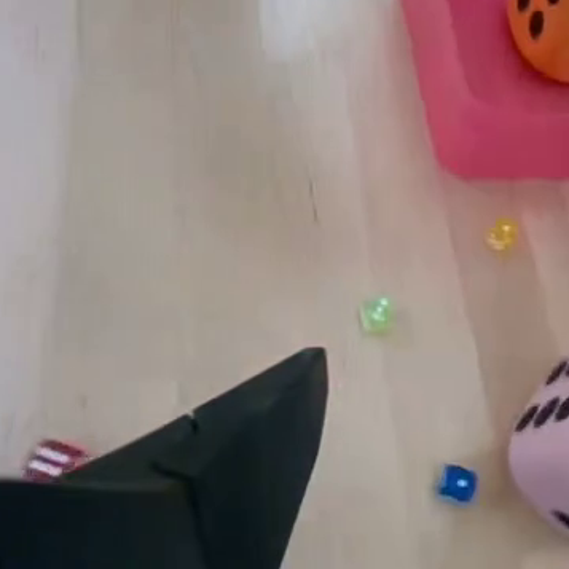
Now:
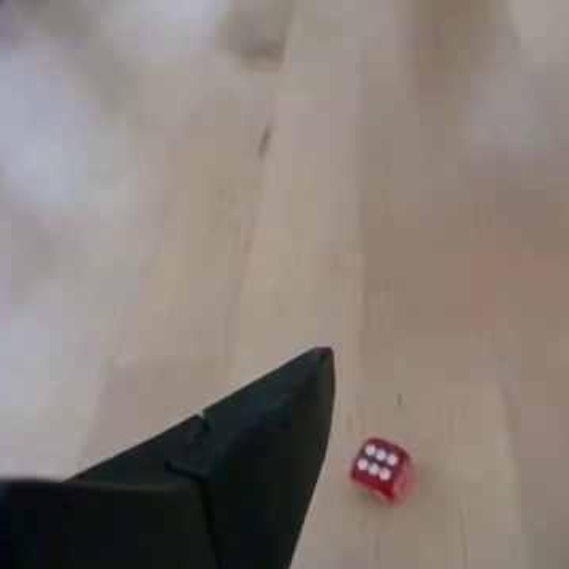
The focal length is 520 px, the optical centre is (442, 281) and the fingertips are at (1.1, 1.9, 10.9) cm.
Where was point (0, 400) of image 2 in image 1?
out of view
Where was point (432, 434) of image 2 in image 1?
[111, 433]
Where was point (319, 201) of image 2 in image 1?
[6, 192]
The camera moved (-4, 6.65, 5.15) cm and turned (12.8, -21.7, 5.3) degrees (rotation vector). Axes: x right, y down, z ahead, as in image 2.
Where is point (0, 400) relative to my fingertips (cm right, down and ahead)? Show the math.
In image 1: out of view, so can't triangulate
Depth by eye ~ 18.5 cm
Right of the camera ~ -15.9 cm
Down from the camera ~ 4.3 cm
Offset = (right, down, depth) - fingertips = (-15.9, 4.3, 18.5) - (1.1, 1.9, 10.9) = (-17.0, 2.4, 7.6) cm
Is that point where the fingertips would close? no
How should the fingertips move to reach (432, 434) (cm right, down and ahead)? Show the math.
In image 1: (111, 433)
Lens distortion: small
Without the rotation = (111, 433) rotated by (-12.8, 21.7, -5.3) degrees = (345, 558)
Disparity in y = 558 - 434 = 124 px
Pixels from centre = 558 - 281 = 277 px
Depth = (focal length * move down - pixels from centre * move ahead) / disparity = (520 * 6.65 - 277 * 5.15) / 124 = (3458 - 1426.55) / 124 = 2031.45 / 124 = 16.4 cm
Right of the camera = (x - centre x) * depth / focal length = (432 - 442) * 16.4 / 520 = -0.3 cm
Down from the camera = (y - centre y) * depth / focal length = (434 - 281) * 16.4 / 520 = 4.8 cm
Offset = (right, down, depth) - fingertips = (-0.3, 4.8, 16.4) - (1.1, 1.9, 10.9) = (-1.4, 2.9, 5.5) cm
Is that point where the fingertips would close? no
